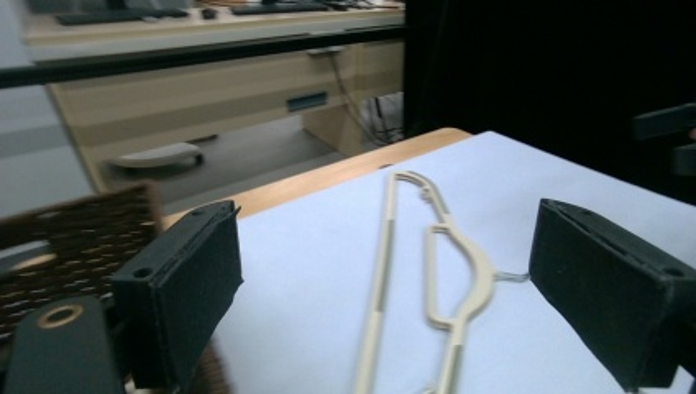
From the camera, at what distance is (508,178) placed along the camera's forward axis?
0.571 m

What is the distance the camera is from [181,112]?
136.7cm

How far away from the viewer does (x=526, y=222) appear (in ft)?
1.550

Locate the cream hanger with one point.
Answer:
[427, 263]

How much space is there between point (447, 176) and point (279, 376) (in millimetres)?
400

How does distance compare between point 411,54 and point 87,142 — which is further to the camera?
point 411,54

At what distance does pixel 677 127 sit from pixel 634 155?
0.723m

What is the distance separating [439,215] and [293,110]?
1.264 meters

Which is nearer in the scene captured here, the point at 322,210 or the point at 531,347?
the point at 531,347

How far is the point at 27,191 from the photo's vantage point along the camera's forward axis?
1.163 m

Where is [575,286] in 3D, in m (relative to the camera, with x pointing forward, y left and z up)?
(0.082, -0.052, -0.021)

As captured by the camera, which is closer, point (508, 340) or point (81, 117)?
point (508, 340)

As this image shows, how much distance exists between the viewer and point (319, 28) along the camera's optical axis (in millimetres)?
1420

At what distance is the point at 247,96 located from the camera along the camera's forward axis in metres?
1.471

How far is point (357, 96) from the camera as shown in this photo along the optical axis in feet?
5.732

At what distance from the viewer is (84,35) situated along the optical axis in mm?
1094

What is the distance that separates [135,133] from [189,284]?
58.23 inches

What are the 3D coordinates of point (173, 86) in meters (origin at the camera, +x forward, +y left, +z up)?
(1.308, 0.648, 0.410)
